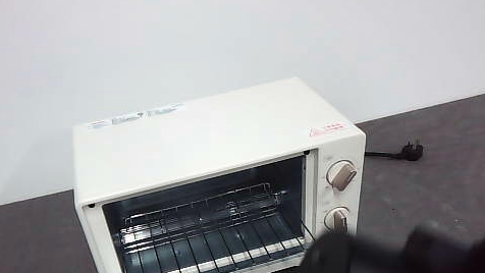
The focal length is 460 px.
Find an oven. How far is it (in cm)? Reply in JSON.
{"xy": [203, 129], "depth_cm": 62.3}
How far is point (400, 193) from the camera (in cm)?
79.5
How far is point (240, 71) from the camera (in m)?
0.88
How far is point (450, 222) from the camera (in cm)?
72.2
